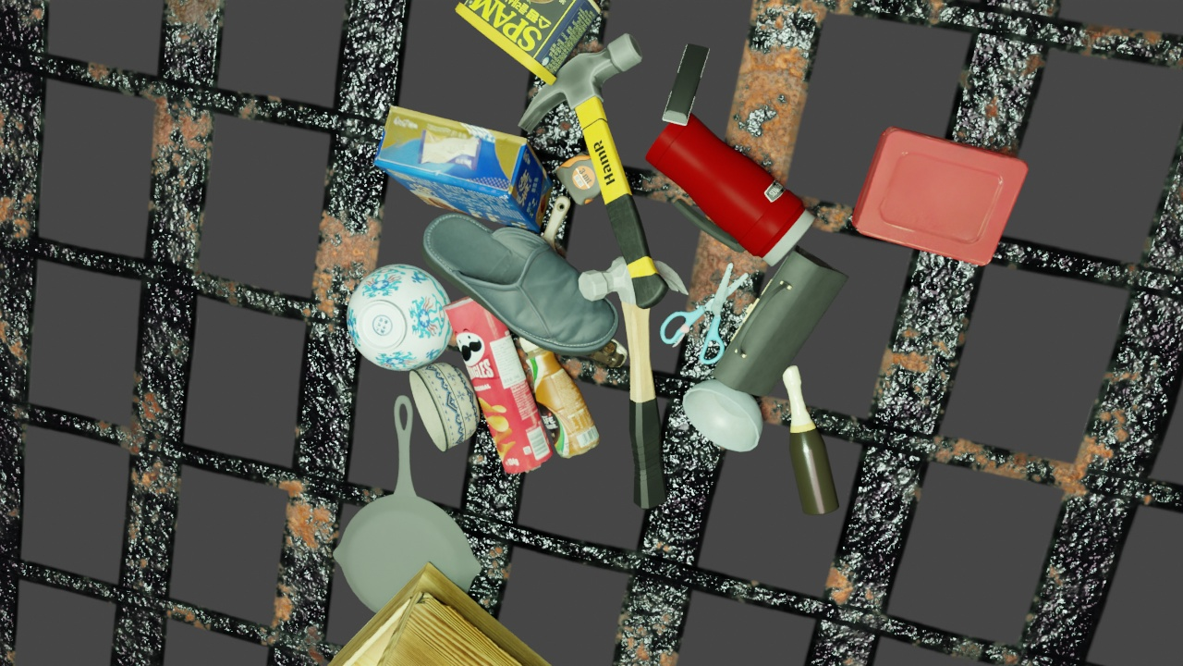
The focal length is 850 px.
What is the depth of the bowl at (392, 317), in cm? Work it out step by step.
Opposite edges: (399, 264), (399, 371)
Real span across the view ≈ 13.9 cm
Span in pixels = 371 - 264 = 107 px
Distance from the camera = focal length · real span / span in pixels = 850 · 13.9 / 107 = 110.4 cm
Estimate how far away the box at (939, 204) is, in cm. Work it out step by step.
Opposite edges: (866, 175), (1010, 214)
Real span across the view ≈ 17.0 cm
Span in pixels = √((1010 - 866)² + (214 - 175)²) = 149 px
Distance from the camera = focal length · real span / span in pixels = 850 · 17.0 / 149 = 97.0 cm
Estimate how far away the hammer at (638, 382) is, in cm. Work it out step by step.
Opposite edges: (594, 270), (656, 506)
Real span across the view ≈ 30.4 cm
Span in pixels = √((656 - 594)² + (506 - 270)²) = 244 px
Distance from the camera = focal length · real span / span in pixels = 850 · 30.4 / 244 = 105.9 cm
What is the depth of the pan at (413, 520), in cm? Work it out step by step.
Opposite edges: (394, 404), (471, 587)
Real span across the view ≈ 27.5 cm
Span in pixels = √((471 - 394)² + (587 - 404)²) = 199 px
Distance from the camera = focal length · real span / span in pixels = 850 · 27.5 / 199 = 117.5 cm
